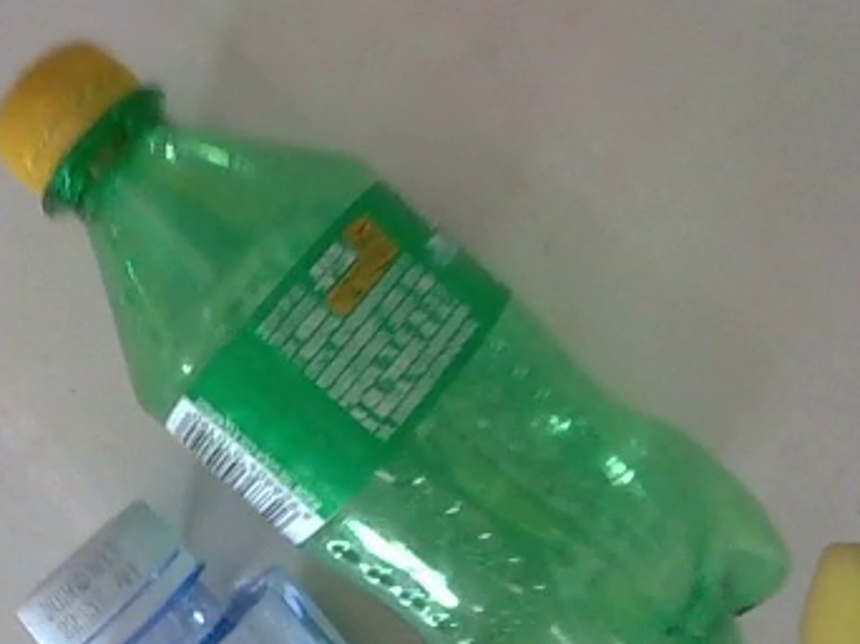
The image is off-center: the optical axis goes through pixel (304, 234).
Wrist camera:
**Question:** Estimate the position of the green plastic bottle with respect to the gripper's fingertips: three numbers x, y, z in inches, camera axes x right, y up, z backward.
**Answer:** [0.2, 0.5, -2.4]

